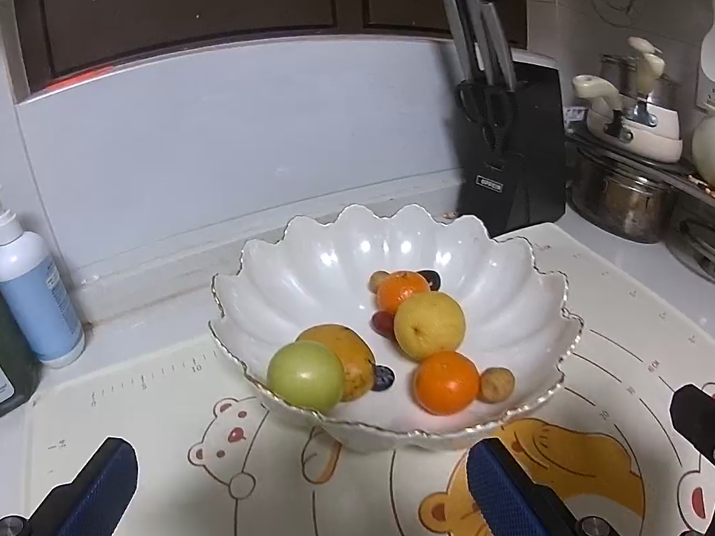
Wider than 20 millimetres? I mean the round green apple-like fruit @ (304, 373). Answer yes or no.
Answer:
Yes
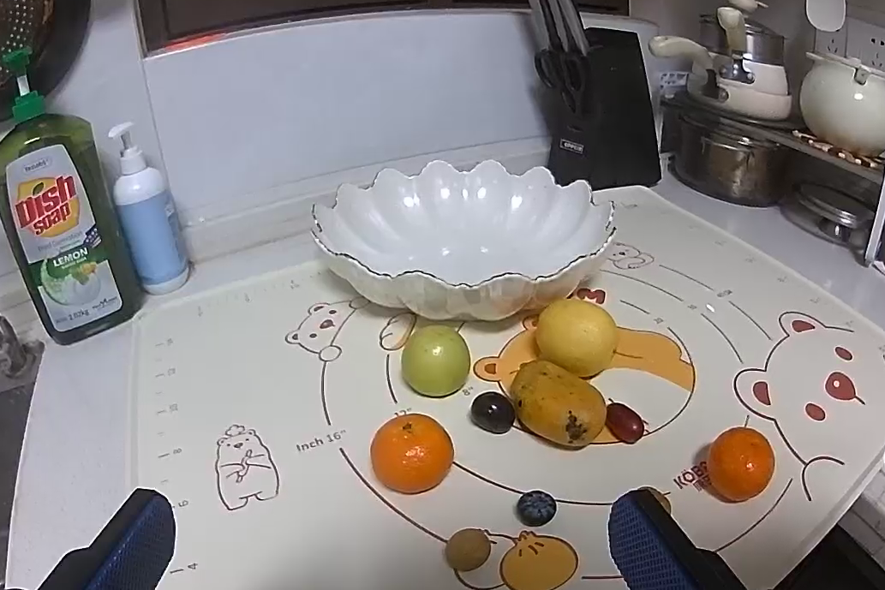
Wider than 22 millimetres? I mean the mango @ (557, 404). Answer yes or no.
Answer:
Yes
